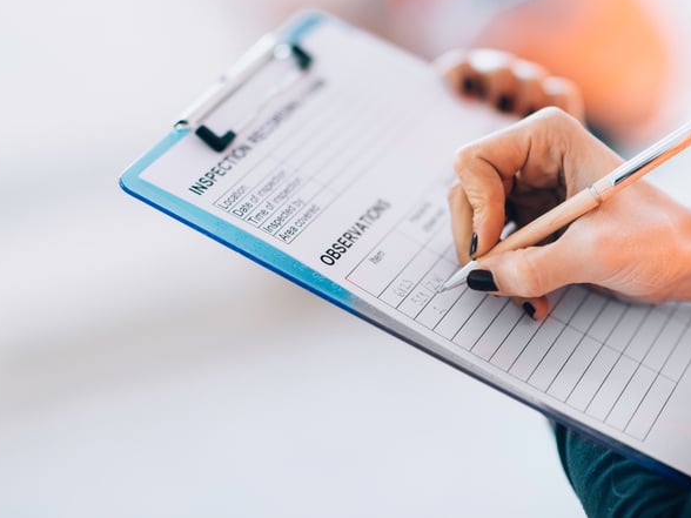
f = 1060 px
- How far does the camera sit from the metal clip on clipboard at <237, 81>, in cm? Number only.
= 54.5
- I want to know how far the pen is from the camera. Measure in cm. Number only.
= 46.0
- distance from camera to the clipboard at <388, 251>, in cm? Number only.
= 48.7
